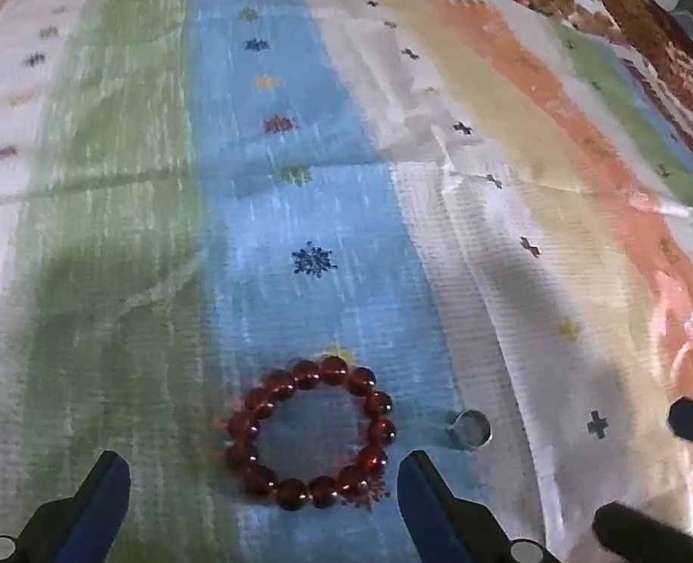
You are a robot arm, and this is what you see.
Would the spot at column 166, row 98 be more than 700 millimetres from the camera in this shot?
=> no
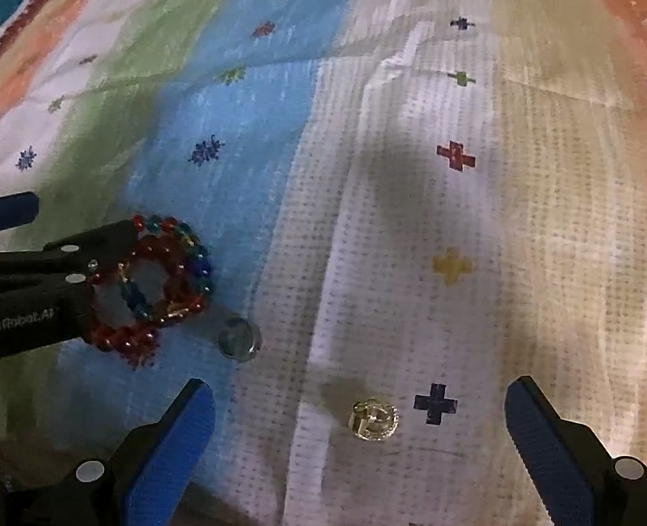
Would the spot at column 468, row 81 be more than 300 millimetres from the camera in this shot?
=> no
